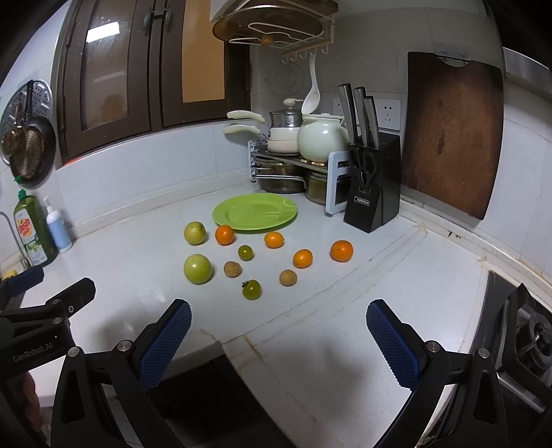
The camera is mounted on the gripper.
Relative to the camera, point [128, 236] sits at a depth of 48cm.
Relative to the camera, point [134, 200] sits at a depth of 59cm.
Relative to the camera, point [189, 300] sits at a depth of 31cm.
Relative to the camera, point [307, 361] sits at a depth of 22cm.
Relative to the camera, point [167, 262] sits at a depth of 39cm.
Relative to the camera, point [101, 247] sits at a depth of 43cm.
